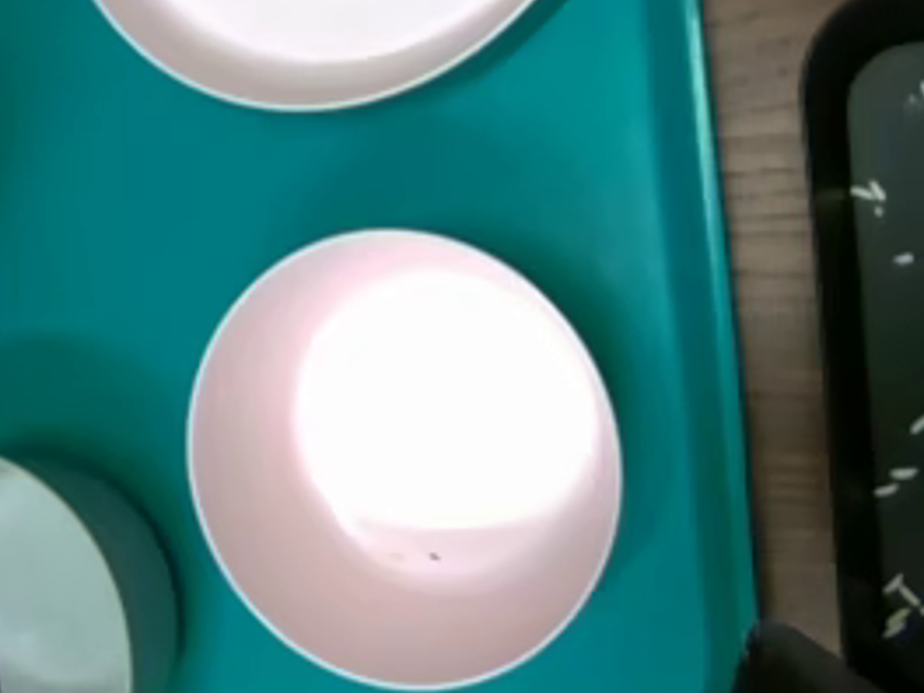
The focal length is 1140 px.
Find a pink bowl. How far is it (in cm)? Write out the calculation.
Location: (404, 425)
Edge pixels: (406, 232), (406, 687)
Size in pixels = 687 − 232 = 455 px
Real size ≈ 12.3 cm
Depth = focal length × real size / size in pixels = 1140 × 12.3 / 455 = 30.8 cm
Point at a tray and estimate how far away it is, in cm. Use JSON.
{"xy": [138, 187], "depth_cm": 37.9}
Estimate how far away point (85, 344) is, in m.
0.389
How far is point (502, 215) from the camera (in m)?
0.330
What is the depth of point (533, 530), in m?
0.319
